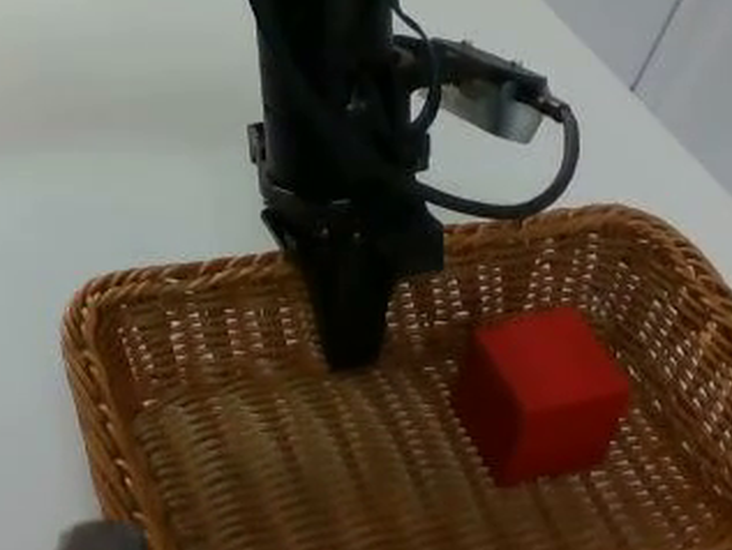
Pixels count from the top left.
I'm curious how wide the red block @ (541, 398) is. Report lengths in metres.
0.071 metres.
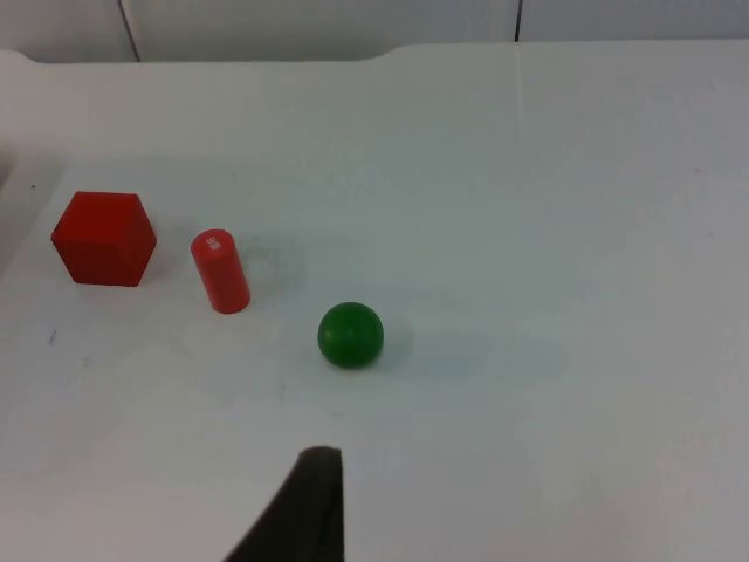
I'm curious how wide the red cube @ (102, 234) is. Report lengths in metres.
0.075 metres.
